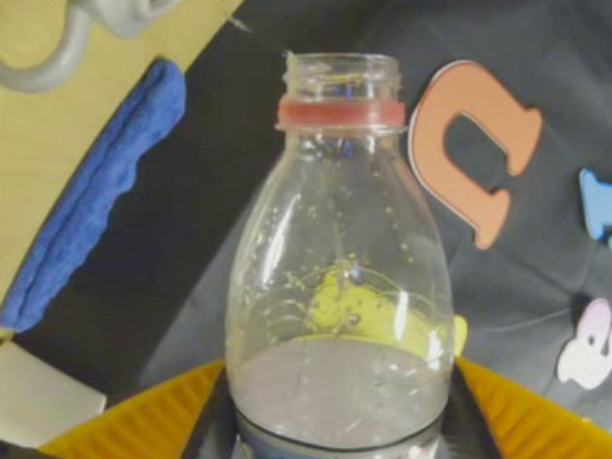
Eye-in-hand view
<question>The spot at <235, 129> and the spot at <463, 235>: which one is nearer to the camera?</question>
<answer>spot at <235, 129></answer>
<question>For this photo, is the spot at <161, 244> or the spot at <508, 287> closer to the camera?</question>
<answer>spot at <161, 244></answer>
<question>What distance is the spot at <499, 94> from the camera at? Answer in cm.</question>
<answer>91.2</answer>
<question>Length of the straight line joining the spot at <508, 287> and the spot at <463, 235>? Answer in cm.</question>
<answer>16.4</answer>
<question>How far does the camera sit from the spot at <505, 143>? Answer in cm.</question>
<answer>91.2</answer>
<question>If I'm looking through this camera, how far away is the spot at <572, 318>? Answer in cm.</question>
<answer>97.1</answer>
